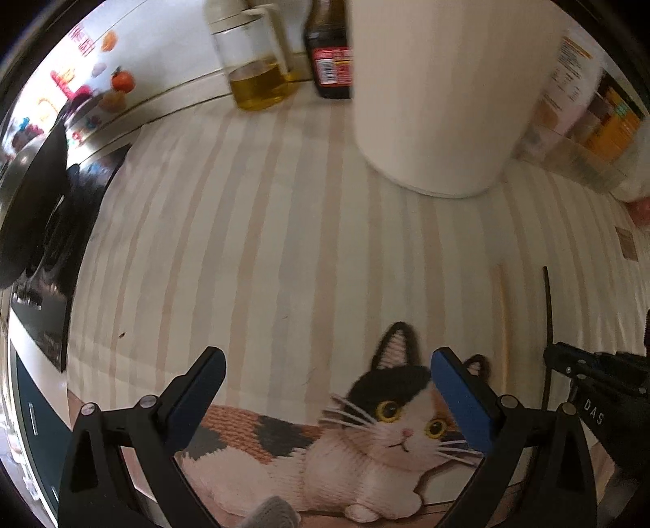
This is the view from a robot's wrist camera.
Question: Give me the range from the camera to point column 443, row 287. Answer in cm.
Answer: Point column 443, row 287 sits about 17.3 cm away.

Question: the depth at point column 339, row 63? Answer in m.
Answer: Around 0.196 m.

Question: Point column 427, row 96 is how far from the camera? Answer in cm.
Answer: The camera is 10.7 cm from point column 427, row 96.

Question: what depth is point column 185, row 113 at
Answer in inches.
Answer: Looks like 11.4 in.

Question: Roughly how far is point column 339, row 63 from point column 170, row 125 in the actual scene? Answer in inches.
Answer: Close to 11.0 in.

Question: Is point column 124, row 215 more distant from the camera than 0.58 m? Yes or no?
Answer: No.

